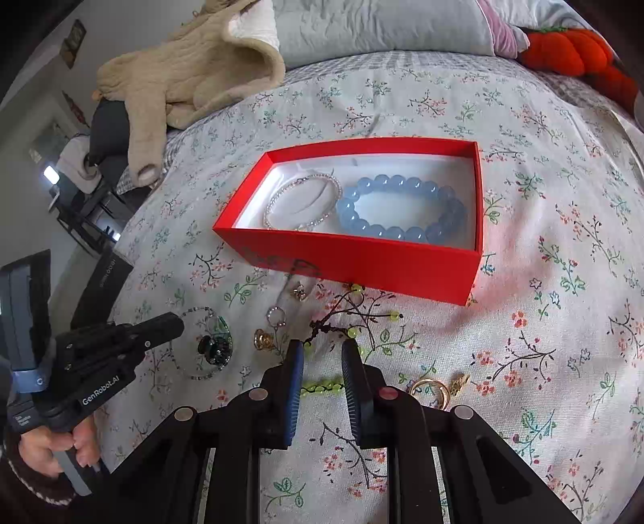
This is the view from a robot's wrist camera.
Which is nearer to us in this shot, the spot at 318,101 or the spot at 515,311? Tell me briefly. The spot at 515,311, I think.
Estimate the distance between the camera and the spot at 363,349. Tell me briefly. 142 mm.
From this vantage point, how far off is the spot at 279,290? Tell me briefly. About 195 mm.
How far does the camera sit from the spot at 274,252? Tell me briefly. The spot at 274,252 sits about 168 mm away.
Could you estimate how far the spot at 297,201 is from the camera? Tell me briefly. 184 mm, roughly.
What's the camera depth reading for the spot at 303,487? Tell me briefly. Roughly 109 mm.
